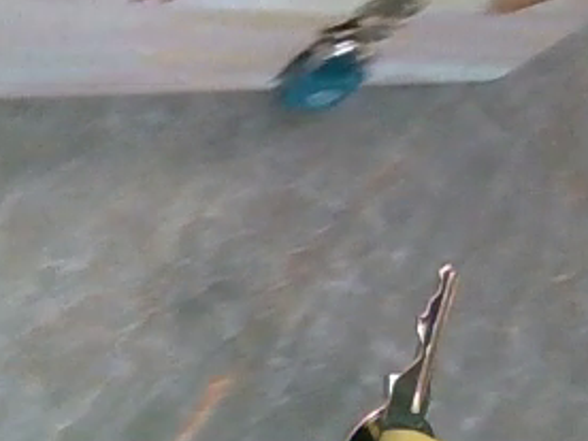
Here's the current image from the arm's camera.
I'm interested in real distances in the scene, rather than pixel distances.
[request] How far off is pixel column 135, row 331 from pixel column 30, row 393?
[reply] About 3.5 cm, straight-line.
[request] Can you tell me whether pixel column 30, row 393 or pixel column 467, row 395 is closer to the camera?
[reply] Pixel column 30, row 393 is in front.
[request] Do you think pixel column 352, row 162 or pixel column 135, row 331 is closer to the camera?
[reply] Looks like pixel column 135, row 331.
[request] What's the camera depth reading for pixel column 122, row 71?
[reply] The depth is 25.8 cm.
[request] In this picture, how far from the camera is pixel column 548, row 71?
[reply] Roughly 38.1 cm.
